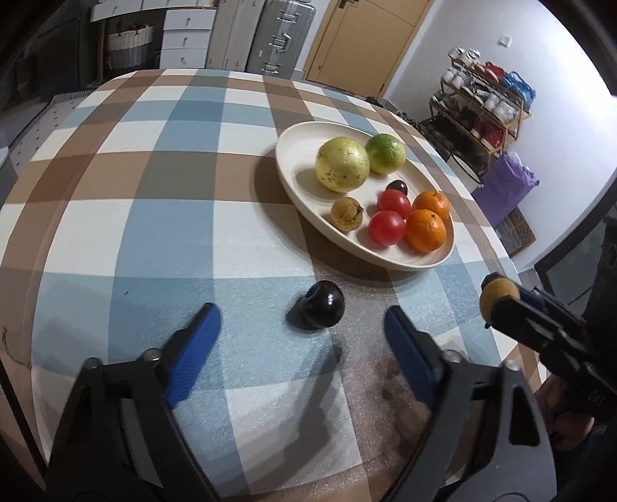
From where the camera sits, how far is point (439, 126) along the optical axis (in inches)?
57.49

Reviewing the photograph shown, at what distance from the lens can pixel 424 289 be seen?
0.611ft

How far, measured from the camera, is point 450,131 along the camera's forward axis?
138.0cm

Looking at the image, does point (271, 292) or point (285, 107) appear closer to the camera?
point (271, 292)

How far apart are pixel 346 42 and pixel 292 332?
2.537 meters

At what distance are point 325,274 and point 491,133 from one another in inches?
62.58

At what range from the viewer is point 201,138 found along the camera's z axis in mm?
209

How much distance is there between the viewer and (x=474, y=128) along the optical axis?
110.3cm

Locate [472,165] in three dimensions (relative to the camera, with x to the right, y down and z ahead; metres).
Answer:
(1.141, -0.513, 1.220)

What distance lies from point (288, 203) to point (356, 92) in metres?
2.634

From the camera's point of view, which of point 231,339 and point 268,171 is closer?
point 231,339

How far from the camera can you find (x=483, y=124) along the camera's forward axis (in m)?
1.034

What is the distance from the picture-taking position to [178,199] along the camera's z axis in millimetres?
159

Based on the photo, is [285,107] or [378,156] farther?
[285,107]

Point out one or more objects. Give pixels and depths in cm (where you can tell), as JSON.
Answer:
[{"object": "cream plate", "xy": [297, 185]}, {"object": "loose dark plum", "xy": [322, 303], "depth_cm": 12.5}, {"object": "shelf rack", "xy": [478, 108], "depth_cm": 106.4}]

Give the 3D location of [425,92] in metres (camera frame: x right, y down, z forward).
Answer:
(1.201, -1.449, 1.728)

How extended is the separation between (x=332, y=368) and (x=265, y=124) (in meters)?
0.265

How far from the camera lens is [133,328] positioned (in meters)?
0.099
